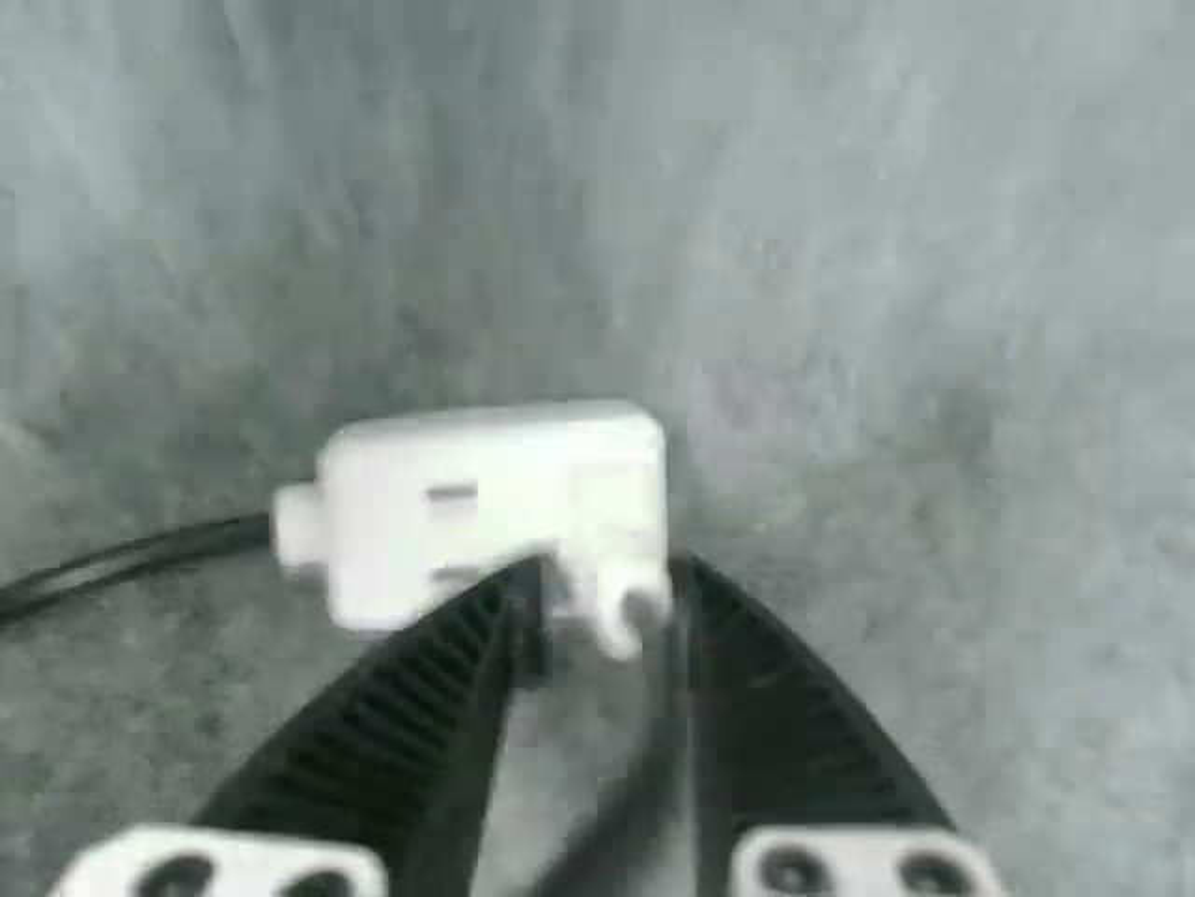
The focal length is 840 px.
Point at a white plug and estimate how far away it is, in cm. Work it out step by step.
Position in the image: (488, 494)
Edge pixels: (271, 529), (667, 529)
Size in the image = 667 - 271 = 396 px
Real size ~ 6.2 cm
Distance = focal length * real size / size in the image = 840 * 6.2 / 396 = 13.2 cm
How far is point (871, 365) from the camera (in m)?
0.15
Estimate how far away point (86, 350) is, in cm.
13.0
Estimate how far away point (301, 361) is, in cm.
13.6
